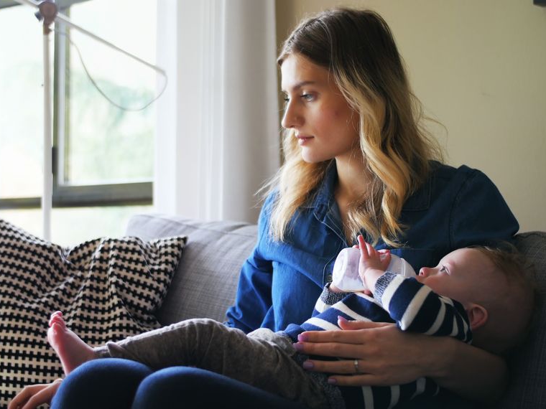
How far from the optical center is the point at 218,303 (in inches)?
69.2

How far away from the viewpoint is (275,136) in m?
2.35

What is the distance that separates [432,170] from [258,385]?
640 mm

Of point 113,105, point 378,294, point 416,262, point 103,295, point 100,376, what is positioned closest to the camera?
point 100,376

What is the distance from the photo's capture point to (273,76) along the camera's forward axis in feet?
7.77

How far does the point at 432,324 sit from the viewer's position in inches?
45.7

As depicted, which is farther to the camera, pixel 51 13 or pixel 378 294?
pixel 51 13

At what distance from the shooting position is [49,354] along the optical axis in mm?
1585

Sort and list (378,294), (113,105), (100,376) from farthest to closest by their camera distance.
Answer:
(113,105) → (378,294) → (100,376)

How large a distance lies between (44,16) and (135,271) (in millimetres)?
790

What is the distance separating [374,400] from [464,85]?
1120 mm

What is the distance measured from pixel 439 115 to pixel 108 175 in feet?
5.57

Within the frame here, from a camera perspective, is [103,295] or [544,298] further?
[103,295]

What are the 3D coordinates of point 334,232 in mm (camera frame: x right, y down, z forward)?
(131, 59, 1491)

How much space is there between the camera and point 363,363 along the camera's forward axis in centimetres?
116

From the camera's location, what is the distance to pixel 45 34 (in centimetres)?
201

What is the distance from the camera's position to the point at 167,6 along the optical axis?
257 centimetres

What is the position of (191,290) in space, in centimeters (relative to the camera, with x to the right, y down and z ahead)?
(-21, 22, 181)

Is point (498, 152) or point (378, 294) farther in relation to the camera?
point (498, 152)

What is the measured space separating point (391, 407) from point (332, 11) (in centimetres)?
86

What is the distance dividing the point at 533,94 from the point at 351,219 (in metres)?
0.73

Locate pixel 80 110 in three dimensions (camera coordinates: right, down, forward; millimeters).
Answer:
(-898, -440, 3252)

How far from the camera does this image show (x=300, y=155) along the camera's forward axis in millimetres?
1677
